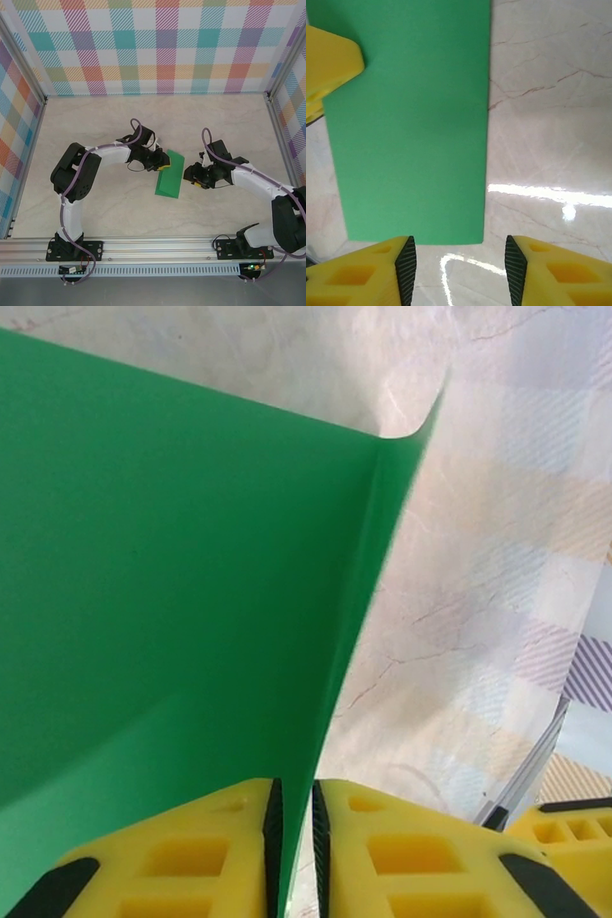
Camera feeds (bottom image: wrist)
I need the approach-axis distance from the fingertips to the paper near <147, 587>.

Approx. 1.9cm.

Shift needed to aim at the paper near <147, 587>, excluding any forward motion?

Left by 2.8cm, up by 3.5cm.

